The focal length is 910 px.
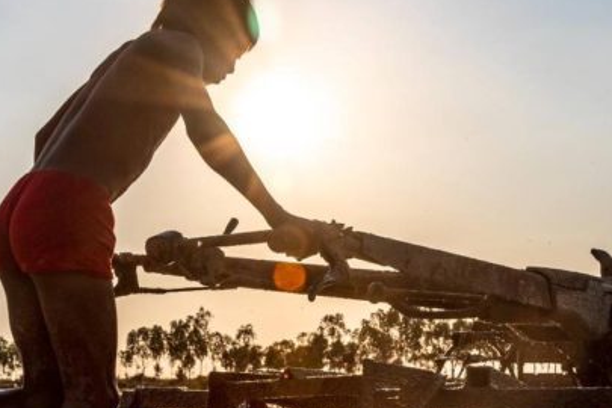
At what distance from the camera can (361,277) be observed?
212 inches

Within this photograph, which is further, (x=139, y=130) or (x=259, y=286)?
(x=259, y=286)

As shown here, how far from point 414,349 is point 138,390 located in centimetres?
5288

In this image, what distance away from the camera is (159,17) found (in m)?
3.87

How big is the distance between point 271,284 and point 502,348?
4.37m

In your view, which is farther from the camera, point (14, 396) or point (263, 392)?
point (263, 392)

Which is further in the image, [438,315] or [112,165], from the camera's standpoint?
[438,315]

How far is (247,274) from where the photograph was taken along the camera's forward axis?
504cm

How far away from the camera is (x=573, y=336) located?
24.0 ft

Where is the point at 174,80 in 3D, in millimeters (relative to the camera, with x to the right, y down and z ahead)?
(-495, -457, 3508)

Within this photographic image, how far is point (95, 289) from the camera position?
3.25 m

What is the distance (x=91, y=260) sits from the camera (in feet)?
10.6

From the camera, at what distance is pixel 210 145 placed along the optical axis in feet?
11.7

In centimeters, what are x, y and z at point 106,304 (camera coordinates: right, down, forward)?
(-72, 37, 329)

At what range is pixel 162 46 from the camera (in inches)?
140

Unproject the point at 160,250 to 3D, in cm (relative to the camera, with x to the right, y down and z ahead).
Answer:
(-67, 22, 424)

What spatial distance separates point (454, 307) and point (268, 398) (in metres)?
1.43

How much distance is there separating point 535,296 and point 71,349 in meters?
4.16

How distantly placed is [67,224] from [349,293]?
2661 millimetres

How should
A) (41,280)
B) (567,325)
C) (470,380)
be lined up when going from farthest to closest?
(567,325) > (470,380) > (41,280)

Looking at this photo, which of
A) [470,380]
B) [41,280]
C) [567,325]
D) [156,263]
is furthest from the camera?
[567,325]

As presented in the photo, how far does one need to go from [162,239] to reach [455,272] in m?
2.25

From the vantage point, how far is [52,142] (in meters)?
3.46
